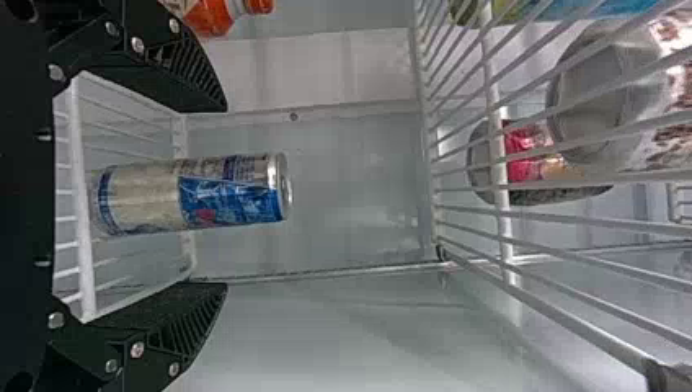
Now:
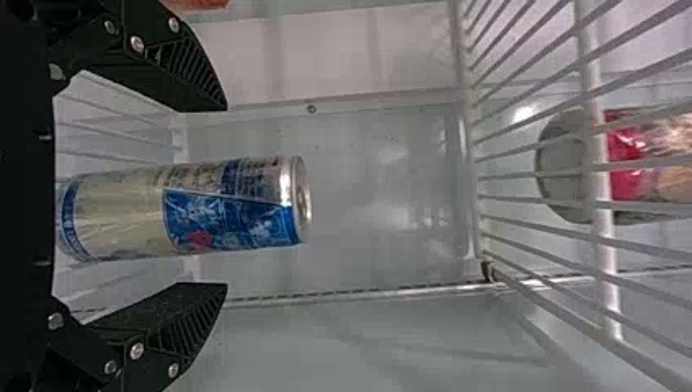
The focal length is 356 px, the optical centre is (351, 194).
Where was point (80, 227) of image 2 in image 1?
[112, 206]
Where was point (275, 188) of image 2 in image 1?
[263, 176]
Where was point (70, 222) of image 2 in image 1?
[105, 202]
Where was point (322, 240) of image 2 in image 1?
[303, 228]
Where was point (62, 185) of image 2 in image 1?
[97, 173]
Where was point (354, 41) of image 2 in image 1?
[331, 59]
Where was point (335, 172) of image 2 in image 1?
[315, 170]
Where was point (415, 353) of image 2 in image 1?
[372, 306]
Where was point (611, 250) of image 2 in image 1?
[508, 220]
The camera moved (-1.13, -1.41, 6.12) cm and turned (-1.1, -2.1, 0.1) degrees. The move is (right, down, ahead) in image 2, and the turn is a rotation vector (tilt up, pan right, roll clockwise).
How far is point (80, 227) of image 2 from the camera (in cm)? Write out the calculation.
In image 1: (112, 206)
Lens distortion: small
Corrected for the turn = (112, 206) rotated by (1.1, 2.1, -0.1) degrees = (131, 199)
Parallax in x = 131 - 80 = 51 px
Pixels from centre = 131 - 351 = -220 px
Depth = (focal length × move right - pixels from centre × move ahead) / parallax = (356 × (-1.13) - (-220) × 6.12) / 51 = (-402.28 - (-1346.4)) / 51 = 944.12 / 51 = 18.5 cm
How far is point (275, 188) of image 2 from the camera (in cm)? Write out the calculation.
In image 1: (263, 176)
Lens distortion: small
Corrected for the turn = (263, 176) rotated by (1.1, 2.1, -0.1) degrees = (277, 169)
Parallax in y = 169 - 188 = -19 px
Pixels from centre = 169 - 194 = -25 px
Depth = (focal length × move down - pixels from centre × move ahead) / parallax = (356 × (-1.41) - (-25) × 6.12) / (-19) = (-501.96 - (-153)) / (-19) = -348.96 / (-19) = 18.4 cm
